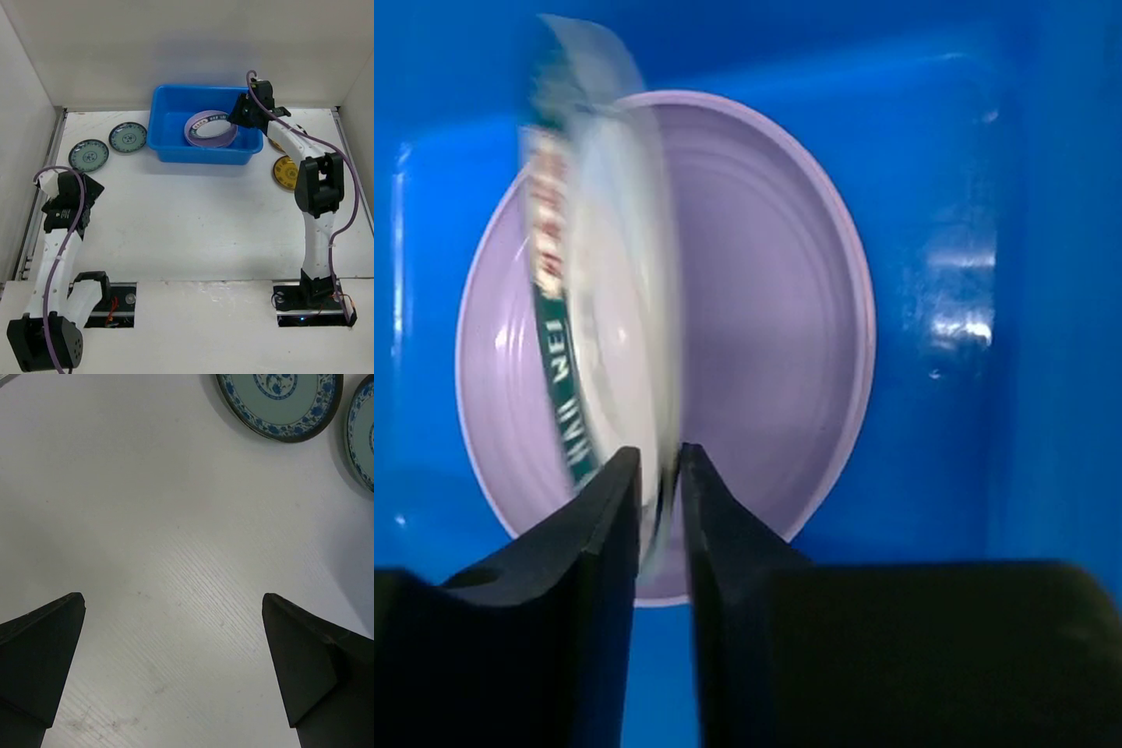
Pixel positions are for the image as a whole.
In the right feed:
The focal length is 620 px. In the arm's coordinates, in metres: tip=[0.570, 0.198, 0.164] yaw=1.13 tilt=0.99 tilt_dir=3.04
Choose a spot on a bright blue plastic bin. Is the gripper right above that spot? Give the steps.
Bright blue plastic bin: at (960, 299)
Where the gripper would land: (678, 455)
Gap right in the picture ≈ 0.061 m
Gap up in the picture ≈ 0.050 m
Picture right, in the arm's axes = (cos(yaw), sin(yaw)) = (cos(1.13), sin(1.13)) = (0.427, 0.904)
Picture up, in the arm's axes = (-sin(yaw), cos(yaw)) = (-0.904, 0.427)
Move = gap right × picture right + gap up × picture up = 0.061 × (0.427, 0.904) + 0.050 × (-0.904, 0.427) = (-0.019, 0.076) m
Target = tip + move = (0.570, 0.198) + (-0.019, 0.076) = (0.551, 0.274) m
Distance to move = √((-0.019)² + 0.076²) = 0.078 m
Lined up (within 0.02 m)? 0.078 ≥ 0.02, so no
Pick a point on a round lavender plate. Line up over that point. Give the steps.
Round lavender plate: at (774, 312)
Where the gripper would land: (678, 455)
Gap right in the picture ≈ -0.003 m
Gap up in the picture ≈ 0.046 m
Picture right, in the arm's axes = (cos(yaw), sin(yaw)) = (cos(1.13), sin(1.13)) = (0.427, 0.904)
Picture up, in the arm's axes = (-sin(yaw), cos(yaw)) = (-0.904, 0.427)
Move = gap right × picture right + gap up × picture up = -0.003 × (0.427, 0.904) + 0.046 × (-0.904, 0.427) = (-0.043, 0.017) m
Target = tip + move = (0.570, 0.198) + (-0.043, 0.017) = (0.527, 0.215) m
Distance to move = √((-0.043)² + 0.017²) = 0.046 m
Already lined up (within 0.02 m)? 0.046 ≥ 0.02, so no
